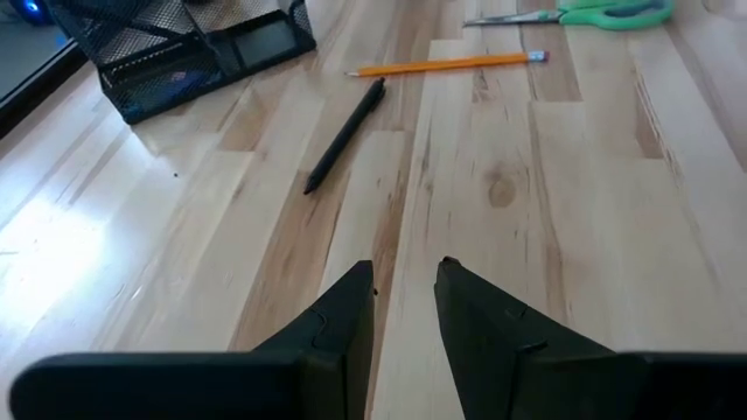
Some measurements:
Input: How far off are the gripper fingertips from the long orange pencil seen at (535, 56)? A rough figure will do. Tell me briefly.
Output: It measures 311 millimetres.
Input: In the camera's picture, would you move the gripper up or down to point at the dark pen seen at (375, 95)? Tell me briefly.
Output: Shift up.
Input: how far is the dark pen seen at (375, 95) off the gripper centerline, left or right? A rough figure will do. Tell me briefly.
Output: Around 12 millimetres to the left.
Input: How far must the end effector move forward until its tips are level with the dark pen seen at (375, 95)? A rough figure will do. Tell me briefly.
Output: That'd be 249 millimetres.
